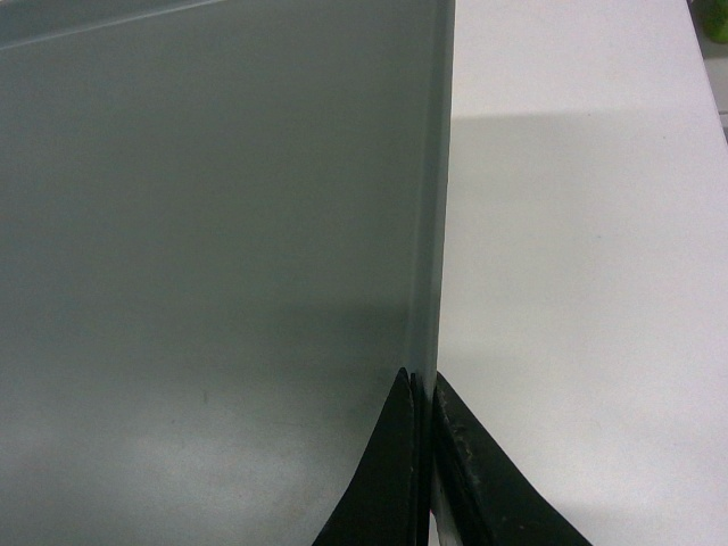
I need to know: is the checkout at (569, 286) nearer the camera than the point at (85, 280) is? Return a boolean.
false

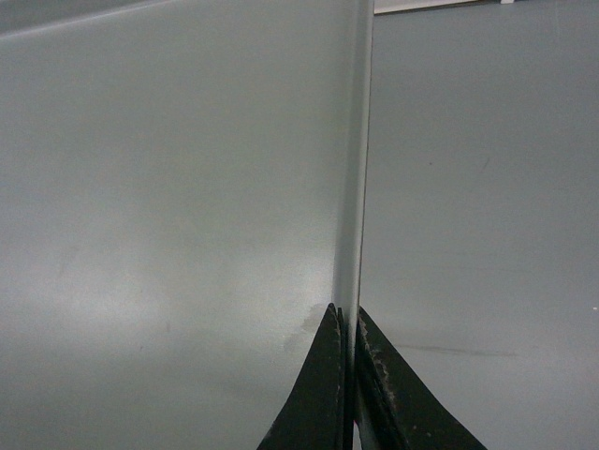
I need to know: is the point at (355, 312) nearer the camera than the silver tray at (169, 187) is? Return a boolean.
true

